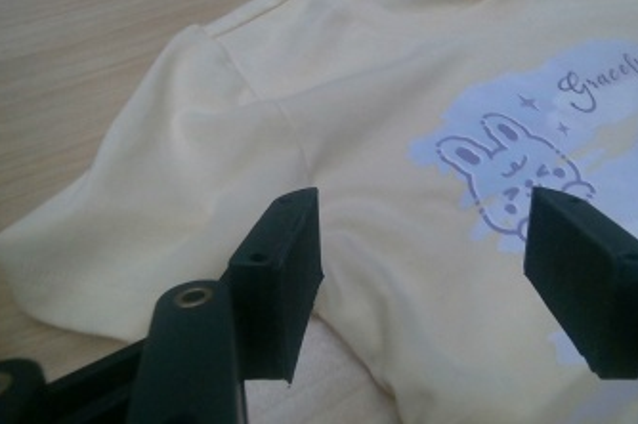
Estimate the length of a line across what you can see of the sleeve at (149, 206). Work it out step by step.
Actual size: about 14.1 cm
Opposite edges: (44, 319), (254, 95)
Size in pixels = sqrt((254 - 44)^2 + (319 - 95)^2) = 307 px
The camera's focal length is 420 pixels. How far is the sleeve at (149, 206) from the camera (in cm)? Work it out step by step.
Distance = focal length * actual size / size in pixels = 420 * 14.1 / 307 = 19.3 cm
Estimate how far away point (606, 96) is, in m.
0.248
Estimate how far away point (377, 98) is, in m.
0.237
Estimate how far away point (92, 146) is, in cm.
21.1
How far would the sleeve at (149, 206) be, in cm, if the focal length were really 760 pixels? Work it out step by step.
Distance = focal length * actual size / size in pixels = 760 * 14.1 / 307 = 34.9 cm
